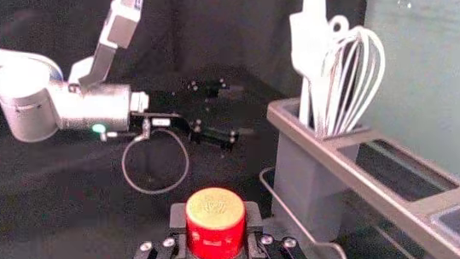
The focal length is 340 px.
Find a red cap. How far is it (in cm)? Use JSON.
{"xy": [215, 225], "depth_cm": 13.4}
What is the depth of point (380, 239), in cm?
36.5
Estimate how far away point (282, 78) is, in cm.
94.8
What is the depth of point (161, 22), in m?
0.80
